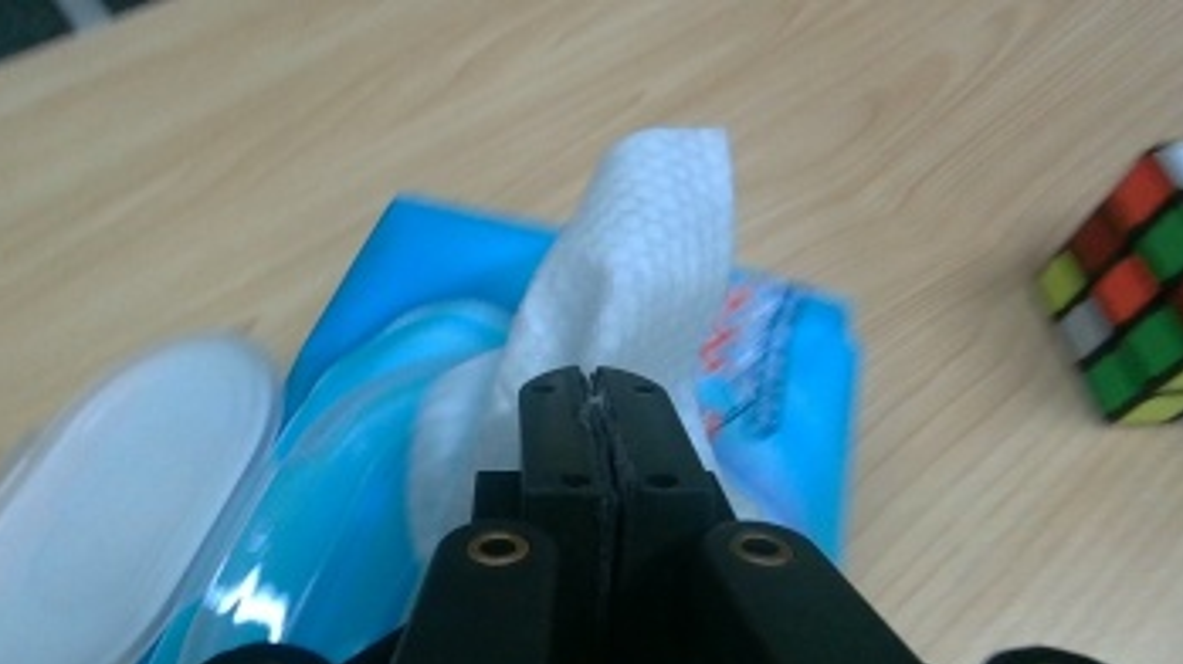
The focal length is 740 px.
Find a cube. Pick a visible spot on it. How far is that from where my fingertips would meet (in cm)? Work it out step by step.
Where the fingertips would meet: pixel (585, 449), depth ≈ 11.2 cm
Cube: pixel (1140, 279), depth ≈ 19.8 cm
Ahead = object depth - fingertip depth = 19.8 - 11.2 = 8.6 cm
Right of the fingertips ≈ 15.9 cm
Down from the fingertips ≈ -4.1 cm
Total distance = √(ahead² + right² + down²) = √(8.6² + 15.9² + (-4.1)²) = 18.5 cm
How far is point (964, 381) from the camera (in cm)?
22.2
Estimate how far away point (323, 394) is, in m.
0.145
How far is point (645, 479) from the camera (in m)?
0.079
